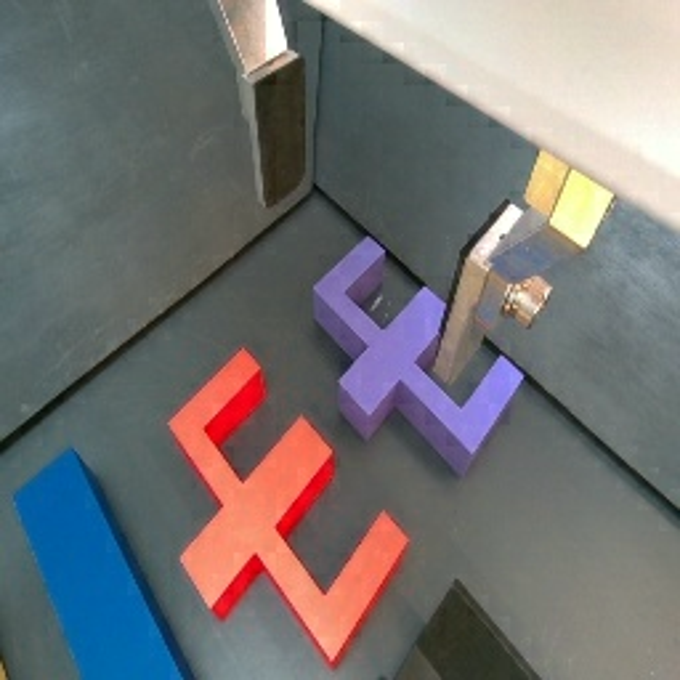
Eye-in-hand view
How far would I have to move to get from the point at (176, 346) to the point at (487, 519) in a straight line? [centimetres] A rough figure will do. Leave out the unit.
26

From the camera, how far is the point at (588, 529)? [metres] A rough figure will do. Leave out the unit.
0.28

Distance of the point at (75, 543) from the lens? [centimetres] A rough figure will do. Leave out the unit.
24

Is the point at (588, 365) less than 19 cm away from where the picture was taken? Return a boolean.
False

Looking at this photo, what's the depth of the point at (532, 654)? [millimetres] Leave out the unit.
247

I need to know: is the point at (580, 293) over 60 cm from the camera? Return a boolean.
False

